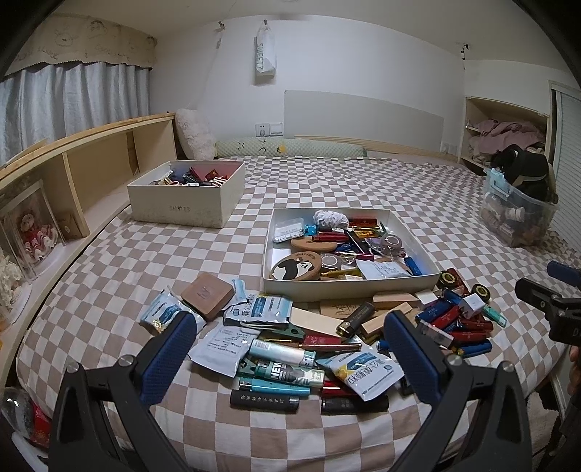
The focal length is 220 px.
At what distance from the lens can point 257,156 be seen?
113.4cm

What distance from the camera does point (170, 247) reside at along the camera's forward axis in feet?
1.529

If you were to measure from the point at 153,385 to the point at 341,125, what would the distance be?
4.873 ft

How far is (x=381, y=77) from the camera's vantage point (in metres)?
1.023

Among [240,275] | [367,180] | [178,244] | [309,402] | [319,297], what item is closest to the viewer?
[309,402]

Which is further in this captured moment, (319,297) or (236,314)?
(319,297)

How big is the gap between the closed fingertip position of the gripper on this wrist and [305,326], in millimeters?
186

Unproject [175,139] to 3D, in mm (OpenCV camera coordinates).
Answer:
(-581, -566, 940)

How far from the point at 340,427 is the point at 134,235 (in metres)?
0.604

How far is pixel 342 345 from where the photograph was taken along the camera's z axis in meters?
0.259

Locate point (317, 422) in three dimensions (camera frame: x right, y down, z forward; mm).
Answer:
(31, 190, 189)

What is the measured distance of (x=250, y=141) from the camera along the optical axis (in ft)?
3.857

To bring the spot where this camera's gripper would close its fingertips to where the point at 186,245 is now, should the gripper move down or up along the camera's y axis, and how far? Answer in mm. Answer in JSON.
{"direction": "up", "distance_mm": 43}

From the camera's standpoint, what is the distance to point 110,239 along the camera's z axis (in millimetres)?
460

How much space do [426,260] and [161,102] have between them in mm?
1620

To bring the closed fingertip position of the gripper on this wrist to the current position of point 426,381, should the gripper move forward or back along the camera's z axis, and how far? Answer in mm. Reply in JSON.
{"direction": "back", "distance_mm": 69}

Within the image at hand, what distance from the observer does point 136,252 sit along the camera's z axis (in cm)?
43.2

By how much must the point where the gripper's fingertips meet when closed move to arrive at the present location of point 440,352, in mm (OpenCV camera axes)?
(61, 7, -63)

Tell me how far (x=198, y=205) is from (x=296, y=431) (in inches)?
20.56

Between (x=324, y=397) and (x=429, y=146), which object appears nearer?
(x=324, y=397)

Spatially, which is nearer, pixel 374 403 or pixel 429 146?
pixel 374 403

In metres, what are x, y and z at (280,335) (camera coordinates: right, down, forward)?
(-0.011, 0.118, 0.289)

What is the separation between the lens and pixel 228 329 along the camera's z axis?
0.292m

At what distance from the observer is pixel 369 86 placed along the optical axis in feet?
3.510

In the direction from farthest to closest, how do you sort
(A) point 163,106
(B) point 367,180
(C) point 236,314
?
(A) point 163,106, (B) point 367,180, (C) point 236,314

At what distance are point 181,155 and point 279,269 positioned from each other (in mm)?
995

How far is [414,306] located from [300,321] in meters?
0.196
